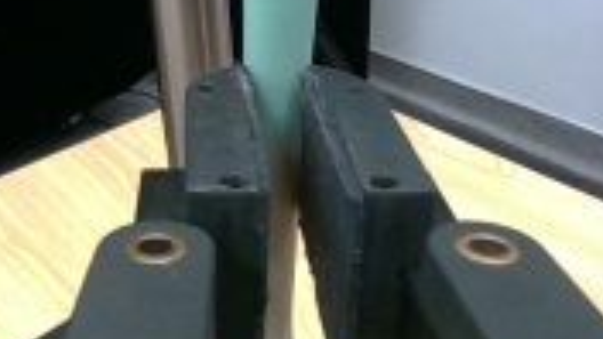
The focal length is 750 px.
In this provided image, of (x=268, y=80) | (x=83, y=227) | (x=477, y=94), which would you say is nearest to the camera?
(x=268, y=80)

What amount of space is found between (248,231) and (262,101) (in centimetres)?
3.1

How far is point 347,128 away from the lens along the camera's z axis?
0.295 feet

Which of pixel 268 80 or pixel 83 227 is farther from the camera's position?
pixel 83 227

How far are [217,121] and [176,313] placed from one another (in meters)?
0.033

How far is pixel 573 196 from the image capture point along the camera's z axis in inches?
22.91

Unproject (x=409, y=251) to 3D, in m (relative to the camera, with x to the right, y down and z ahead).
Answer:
(0.011, 0.008, 0.080)

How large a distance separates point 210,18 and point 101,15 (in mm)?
988

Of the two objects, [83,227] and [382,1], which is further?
[382,1]

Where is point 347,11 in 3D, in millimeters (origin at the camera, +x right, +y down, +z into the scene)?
(97, -339, 1593)

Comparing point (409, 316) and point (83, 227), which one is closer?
point (409, 316)

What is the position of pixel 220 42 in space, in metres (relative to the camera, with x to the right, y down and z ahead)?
(-0.019, -0.030, 0.173)

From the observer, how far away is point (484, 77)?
1.770 meters

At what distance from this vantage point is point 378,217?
0.256 ft

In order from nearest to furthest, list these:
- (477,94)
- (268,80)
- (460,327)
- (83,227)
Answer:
1. (460,327)
2. (268,80)
3. (83,227)
4. (477,94)

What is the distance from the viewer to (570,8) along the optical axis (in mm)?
1533

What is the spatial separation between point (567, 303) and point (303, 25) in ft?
0.158

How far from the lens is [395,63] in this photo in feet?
6.437

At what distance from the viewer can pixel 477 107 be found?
1.815m

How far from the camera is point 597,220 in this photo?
55.8 centimetres

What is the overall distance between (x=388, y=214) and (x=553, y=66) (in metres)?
1.647

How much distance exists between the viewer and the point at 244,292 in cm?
8.0

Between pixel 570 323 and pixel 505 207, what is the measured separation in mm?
525
